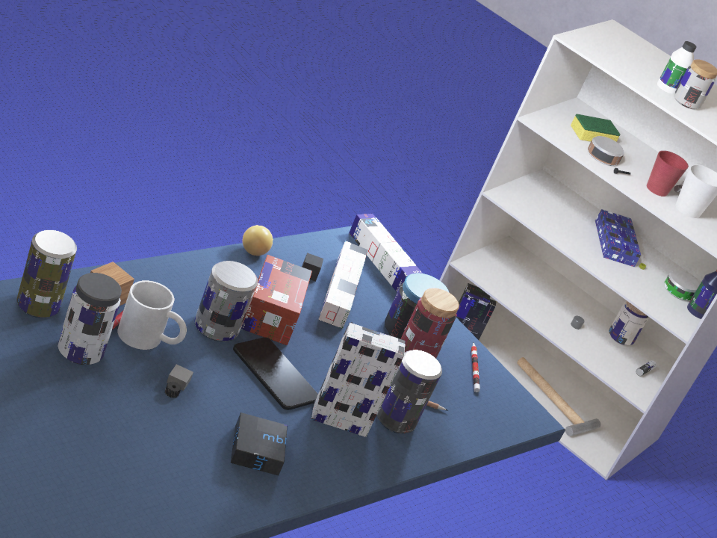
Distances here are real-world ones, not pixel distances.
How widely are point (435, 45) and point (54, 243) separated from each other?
3.517 metres

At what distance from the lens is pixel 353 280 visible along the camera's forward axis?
7.821 ft

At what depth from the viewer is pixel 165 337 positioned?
6.951 ft

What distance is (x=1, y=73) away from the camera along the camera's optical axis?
4141mm

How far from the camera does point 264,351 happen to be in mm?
2198

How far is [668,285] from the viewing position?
3.470m

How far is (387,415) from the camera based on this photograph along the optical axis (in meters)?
2.148

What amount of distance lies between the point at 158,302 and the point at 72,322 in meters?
0.175

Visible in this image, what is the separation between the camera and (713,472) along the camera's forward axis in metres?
3.746

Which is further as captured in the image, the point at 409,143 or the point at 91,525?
the point at 409,143

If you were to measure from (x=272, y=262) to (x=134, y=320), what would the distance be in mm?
296

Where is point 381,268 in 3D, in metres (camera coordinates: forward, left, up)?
(2.505, -0.041, 0.001)

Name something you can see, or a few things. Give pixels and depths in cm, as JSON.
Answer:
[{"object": "box", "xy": [277, 300], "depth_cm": 221.6}, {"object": "jar", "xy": [89, 318], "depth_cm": 198.6}]

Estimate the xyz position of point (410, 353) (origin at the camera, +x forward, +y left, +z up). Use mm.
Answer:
(2128, -79, -128)

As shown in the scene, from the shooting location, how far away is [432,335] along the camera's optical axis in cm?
225.3

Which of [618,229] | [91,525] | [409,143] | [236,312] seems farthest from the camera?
[409,143]

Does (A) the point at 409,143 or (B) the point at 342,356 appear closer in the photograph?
(B) the point at 342,356

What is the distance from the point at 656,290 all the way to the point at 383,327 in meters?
1.294
